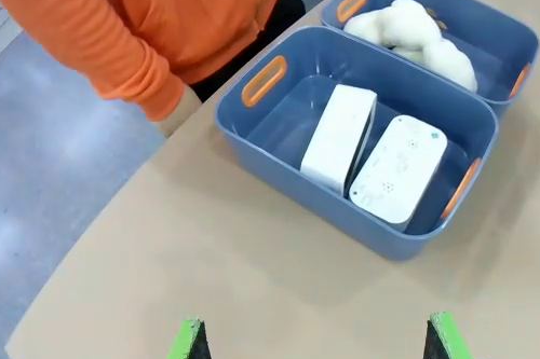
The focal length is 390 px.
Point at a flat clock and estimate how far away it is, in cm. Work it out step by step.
Position in the image: (400, 169)
Opposite edges: (370, 153), (428, 183)
Span in pixels = sqrt((428 - 370)^2 + (183 - 153)^2) = 65 px
Actual span ≈ 7.0 cm
Distance = focal length * actual span / span in pixels = 390 * 7.0 / 65 = 42.0 cm
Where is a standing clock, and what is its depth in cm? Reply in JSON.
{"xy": [339, 139], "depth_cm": 40.5}
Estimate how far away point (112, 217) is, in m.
0.468
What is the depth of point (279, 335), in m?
0.409
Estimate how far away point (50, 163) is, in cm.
155.9
